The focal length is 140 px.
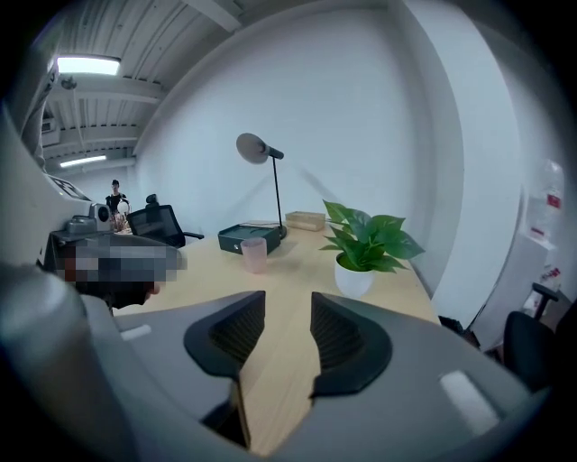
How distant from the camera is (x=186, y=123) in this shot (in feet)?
3.709

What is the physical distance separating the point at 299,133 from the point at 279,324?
944 mm

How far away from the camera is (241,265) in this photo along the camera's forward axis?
17.12 inches

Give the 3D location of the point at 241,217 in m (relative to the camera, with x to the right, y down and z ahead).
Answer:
(-0.415, -0.090, 1.138)

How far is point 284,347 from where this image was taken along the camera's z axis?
18.2cm

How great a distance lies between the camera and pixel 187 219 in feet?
5.184

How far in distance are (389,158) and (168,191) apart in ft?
8.853

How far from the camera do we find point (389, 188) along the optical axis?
0.636 metres

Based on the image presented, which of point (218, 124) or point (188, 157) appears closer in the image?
point (218, 124)

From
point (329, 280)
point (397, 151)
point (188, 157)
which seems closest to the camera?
point (329, 280)

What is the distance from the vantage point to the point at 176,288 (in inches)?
12.33

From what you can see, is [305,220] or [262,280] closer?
[262,280]

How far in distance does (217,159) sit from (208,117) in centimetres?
47.3

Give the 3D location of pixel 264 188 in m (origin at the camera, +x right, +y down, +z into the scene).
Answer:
(-0.179, -0.295, 0.966)

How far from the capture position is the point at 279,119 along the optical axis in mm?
769

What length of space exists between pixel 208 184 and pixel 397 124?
61.46 inches

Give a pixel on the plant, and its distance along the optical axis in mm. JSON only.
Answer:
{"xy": [369, 239], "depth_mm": 221}

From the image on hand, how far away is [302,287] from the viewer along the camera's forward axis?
0.325 metres
